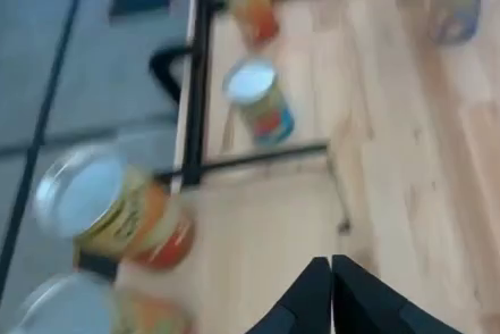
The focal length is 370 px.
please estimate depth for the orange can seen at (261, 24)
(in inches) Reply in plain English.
The camera is 22.5 inches from the orange can seen at (261, 24).

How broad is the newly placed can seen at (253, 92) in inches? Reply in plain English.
Around 2.3 inches across.

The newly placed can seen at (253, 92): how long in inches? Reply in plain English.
around 4.4 inches

